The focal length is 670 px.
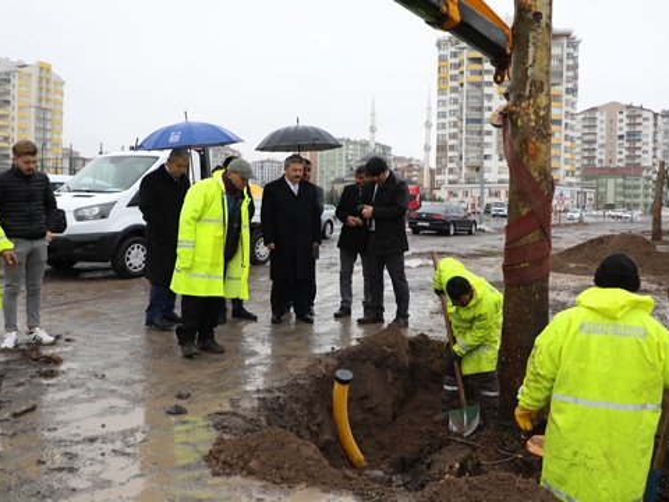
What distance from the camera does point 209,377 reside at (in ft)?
17.3

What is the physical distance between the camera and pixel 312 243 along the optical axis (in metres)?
7.65

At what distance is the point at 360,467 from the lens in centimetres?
471

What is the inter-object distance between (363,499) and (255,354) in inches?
119

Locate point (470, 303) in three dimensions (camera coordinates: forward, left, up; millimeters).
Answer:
(5035, -1027, -395)

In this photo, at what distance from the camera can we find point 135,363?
566 cm

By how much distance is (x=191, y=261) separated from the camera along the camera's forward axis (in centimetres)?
583

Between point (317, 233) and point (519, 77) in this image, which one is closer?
point (519, 77)

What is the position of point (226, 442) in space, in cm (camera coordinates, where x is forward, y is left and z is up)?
(379, 61, -109)

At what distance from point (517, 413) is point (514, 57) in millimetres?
2252

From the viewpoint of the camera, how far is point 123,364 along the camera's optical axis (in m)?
5.61

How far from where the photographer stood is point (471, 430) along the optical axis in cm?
496

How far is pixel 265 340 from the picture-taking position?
666 cm

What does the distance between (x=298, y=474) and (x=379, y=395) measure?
2.35 metres

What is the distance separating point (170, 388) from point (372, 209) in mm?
3263

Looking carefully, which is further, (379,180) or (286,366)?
(379,180)

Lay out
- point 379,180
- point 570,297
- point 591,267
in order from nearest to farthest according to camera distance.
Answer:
point 379,180
point 570,297
point 591,267

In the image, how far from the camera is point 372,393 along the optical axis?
18.7 feet

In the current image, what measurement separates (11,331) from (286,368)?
103 inches

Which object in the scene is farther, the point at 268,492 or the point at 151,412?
the point at 151,412

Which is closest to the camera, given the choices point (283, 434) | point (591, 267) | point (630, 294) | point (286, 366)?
point (630, 294)

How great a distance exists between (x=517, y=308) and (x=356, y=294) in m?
5.93

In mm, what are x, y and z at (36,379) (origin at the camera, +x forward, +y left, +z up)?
(5072, 2258, -979)
